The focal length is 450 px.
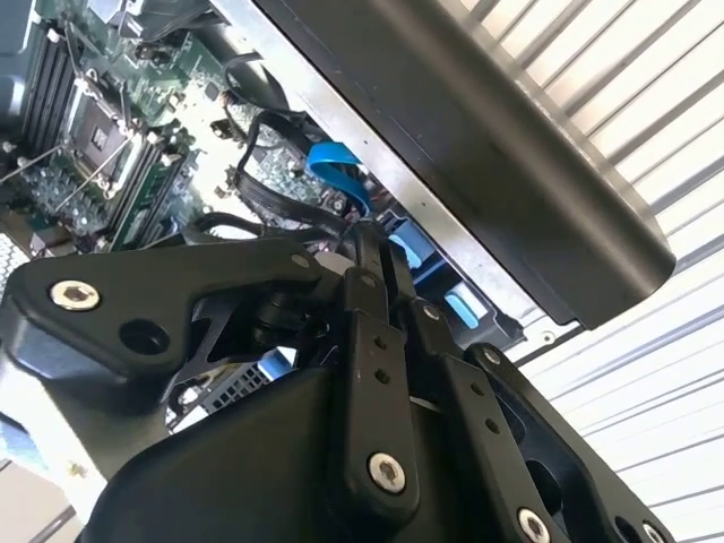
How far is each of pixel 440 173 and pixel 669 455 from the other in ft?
1.061

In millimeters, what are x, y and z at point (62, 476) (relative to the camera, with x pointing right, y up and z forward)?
(-44, -31, 65)

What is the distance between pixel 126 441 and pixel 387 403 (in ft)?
0.136

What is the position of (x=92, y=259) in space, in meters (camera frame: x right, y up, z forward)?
(-0.047, 0.002, 0.079)

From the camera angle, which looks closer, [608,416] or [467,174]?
[467,174]

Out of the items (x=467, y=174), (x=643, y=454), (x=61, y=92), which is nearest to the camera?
(x=467, y=174)

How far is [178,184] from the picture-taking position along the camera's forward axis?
39.1cm

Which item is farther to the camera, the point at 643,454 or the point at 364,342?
the point at 643,454

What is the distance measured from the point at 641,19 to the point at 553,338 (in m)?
0.197

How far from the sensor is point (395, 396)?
0.081 m

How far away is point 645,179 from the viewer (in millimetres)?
271

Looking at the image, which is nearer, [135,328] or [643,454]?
[135,328]

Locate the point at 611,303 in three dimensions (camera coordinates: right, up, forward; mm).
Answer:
(79, -11, 139)

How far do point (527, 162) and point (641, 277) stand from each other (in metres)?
0.050

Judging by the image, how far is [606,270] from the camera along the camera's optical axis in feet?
0.451

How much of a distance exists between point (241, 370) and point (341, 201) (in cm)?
13.9

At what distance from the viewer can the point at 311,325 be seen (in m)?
0.116

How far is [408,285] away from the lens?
0.140m

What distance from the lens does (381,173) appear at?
153 millimetres

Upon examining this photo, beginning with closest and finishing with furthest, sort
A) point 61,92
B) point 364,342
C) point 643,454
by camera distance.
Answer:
point 364,342 < point 643,454 < point 61,92

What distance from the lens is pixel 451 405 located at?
0.088 metres

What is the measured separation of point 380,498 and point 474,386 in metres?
0.042

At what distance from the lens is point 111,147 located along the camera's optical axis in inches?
15.87
